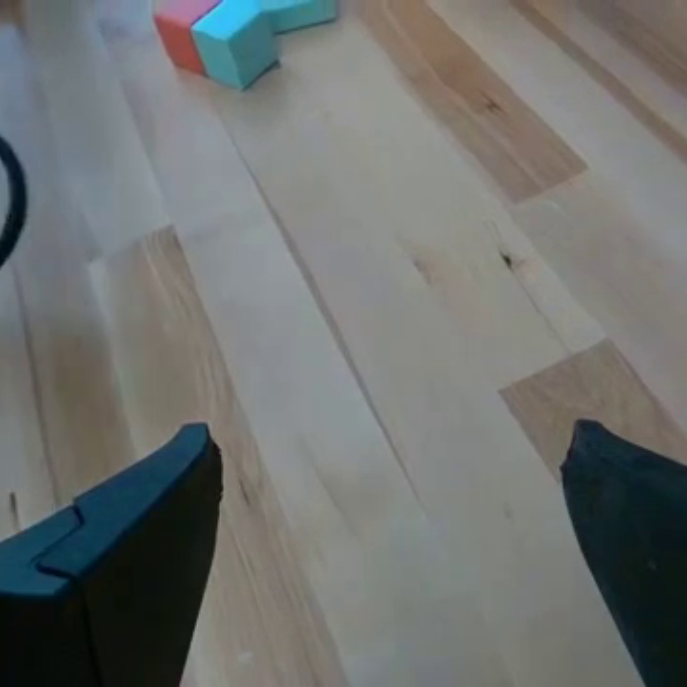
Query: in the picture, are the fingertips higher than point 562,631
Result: yes
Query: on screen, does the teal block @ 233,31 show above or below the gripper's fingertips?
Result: above
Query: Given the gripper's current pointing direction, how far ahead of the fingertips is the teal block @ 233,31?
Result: 25.6 cm
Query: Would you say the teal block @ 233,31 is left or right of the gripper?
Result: left
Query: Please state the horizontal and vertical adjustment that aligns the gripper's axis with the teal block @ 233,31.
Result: left 6.2 cm; up 10.1 cm
